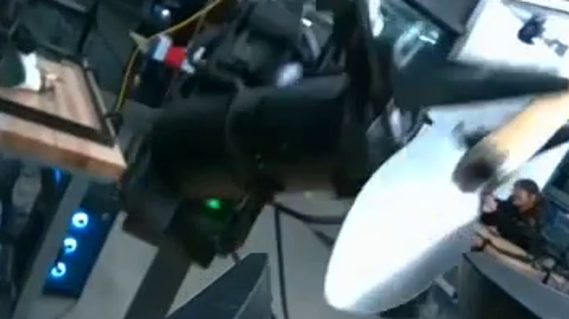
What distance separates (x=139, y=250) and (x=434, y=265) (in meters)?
2.881

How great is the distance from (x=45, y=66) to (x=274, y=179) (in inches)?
79.50

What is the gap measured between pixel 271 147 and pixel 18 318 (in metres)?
1.794

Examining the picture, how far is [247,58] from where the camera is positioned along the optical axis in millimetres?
328

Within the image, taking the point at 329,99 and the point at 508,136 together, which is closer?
the point at 508,136

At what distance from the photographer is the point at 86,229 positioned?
7.041 feet

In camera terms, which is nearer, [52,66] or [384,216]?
[384,216]

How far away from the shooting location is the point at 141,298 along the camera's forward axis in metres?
0.578

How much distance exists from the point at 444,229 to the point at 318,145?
73 millimetres

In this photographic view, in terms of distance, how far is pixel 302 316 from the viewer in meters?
3.140

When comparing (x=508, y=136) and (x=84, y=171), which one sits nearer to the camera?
(x=508, y=136)

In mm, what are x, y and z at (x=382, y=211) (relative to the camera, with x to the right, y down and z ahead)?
(46, 24, 240)

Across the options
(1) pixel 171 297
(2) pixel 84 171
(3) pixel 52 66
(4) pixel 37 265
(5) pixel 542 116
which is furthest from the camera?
(3) pixel 52 66

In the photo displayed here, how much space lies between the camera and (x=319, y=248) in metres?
4.433

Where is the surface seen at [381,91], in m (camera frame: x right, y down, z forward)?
(0.045, -0.031, 0.240)

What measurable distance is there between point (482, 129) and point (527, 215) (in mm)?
4073

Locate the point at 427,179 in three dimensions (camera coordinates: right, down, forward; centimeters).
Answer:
(6.6, 0.9, 23.8)

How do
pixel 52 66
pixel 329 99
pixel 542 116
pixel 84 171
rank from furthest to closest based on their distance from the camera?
1. pixel 52 66
2. pixel 84 171
3. pixel 329 99
4. pixel 542 116

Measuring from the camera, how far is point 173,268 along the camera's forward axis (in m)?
0.568

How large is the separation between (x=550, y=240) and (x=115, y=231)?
10.115 feet

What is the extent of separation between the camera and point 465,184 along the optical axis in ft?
0.775

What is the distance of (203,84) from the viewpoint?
0.321 metres

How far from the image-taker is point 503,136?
225 millimetres
